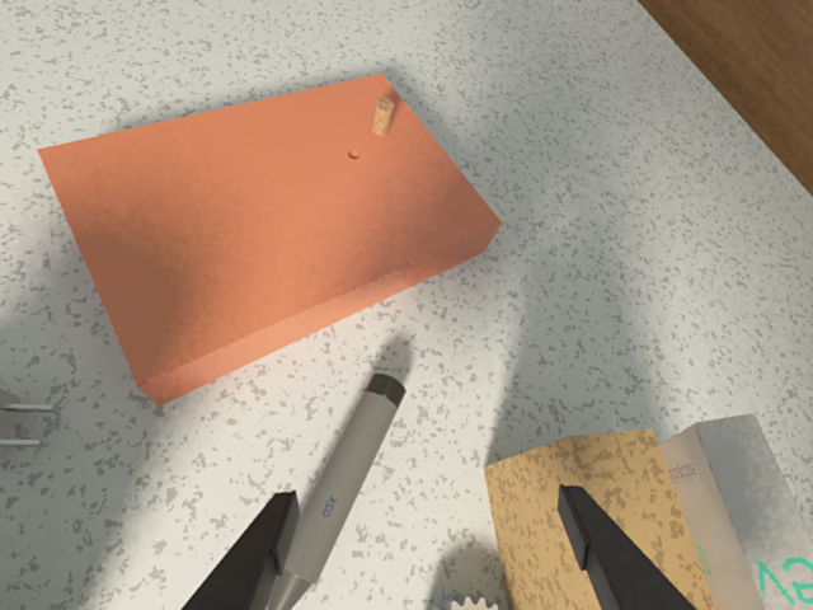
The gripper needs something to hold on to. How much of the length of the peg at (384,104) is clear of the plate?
About 1.6 cm.
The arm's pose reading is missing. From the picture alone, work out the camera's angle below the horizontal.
About 60°.
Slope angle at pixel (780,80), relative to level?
About 90°.
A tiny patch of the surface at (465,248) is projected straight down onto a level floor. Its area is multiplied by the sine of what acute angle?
About 0°.
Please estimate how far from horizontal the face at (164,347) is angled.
About 0°.
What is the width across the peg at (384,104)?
About 1.0 cm.
